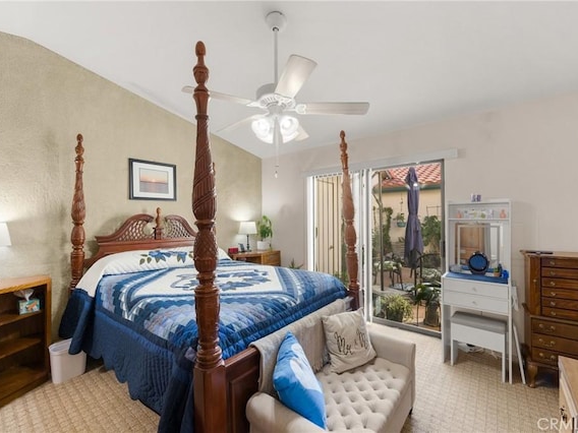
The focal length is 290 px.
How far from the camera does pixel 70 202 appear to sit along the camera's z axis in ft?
9.94

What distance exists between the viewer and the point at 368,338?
84.3 inches

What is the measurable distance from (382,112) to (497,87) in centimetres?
102

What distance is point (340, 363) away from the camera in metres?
2.01

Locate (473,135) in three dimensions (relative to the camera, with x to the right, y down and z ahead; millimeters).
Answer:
(1946, -856, 3137)

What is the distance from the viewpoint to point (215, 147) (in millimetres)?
4491

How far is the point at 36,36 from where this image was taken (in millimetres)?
2659

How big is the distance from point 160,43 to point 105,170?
63.7 inches

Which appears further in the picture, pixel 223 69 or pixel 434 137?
pixel 434 137

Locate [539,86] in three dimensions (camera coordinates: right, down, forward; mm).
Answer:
(2195, -1139, 2625)

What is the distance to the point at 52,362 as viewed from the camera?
2.48m

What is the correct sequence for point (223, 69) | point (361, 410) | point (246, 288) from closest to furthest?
point (361, 410) → point (246, 288) → point (223, 69)

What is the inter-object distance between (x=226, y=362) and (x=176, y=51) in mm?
2642

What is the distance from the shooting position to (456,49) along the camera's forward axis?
2.23 m

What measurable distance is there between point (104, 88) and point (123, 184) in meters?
1.12

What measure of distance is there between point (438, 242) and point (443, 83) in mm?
1793

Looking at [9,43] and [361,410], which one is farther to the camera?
[9,43]

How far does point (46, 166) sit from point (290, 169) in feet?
10.2

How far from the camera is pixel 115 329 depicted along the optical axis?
2.22m

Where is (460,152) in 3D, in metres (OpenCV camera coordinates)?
(1.86, -0.69, 3.22)

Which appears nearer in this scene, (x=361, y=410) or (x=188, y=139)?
(x=361, y=410)

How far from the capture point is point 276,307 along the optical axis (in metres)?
1.95

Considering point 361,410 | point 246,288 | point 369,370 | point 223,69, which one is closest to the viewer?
point 361,410
